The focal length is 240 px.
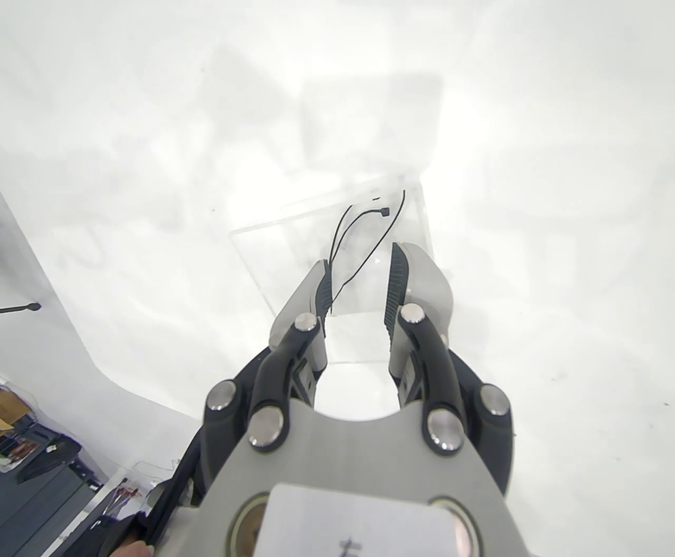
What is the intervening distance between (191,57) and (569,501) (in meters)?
0.464

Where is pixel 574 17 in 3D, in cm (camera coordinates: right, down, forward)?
(8.3, -9.3, 8.9)

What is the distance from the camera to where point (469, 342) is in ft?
0.554

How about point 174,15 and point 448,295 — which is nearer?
point 448,295

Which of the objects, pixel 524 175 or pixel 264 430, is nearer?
pixel 264 430

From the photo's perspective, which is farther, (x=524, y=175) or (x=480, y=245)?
(x=480, y=245)

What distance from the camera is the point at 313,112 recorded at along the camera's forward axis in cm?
12.4

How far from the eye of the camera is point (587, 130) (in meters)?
0.103

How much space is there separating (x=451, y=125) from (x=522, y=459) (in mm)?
286

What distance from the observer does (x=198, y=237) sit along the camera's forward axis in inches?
7.06

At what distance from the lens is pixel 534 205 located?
12.1cm

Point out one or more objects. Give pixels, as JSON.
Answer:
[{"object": "clear tray", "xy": [273, 265]}]

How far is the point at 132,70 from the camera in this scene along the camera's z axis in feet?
0.442

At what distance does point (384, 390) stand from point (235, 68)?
0.253 m

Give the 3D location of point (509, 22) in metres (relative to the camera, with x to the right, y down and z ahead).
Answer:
(0.061, -0.095, 0.094)

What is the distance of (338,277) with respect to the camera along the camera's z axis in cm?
16.8

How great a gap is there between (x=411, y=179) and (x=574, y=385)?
185 mm

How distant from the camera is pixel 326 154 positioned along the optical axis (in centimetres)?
13.2
